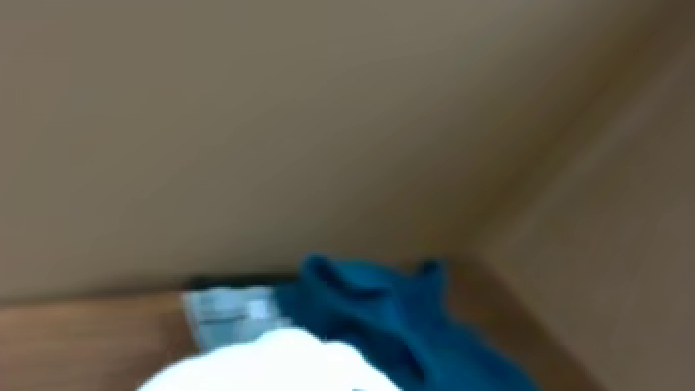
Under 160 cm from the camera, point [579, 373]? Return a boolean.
True
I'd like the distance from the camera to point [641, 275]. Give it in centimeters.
75.4 cm
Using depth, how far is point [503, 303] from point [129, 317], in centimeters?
48.3 cm
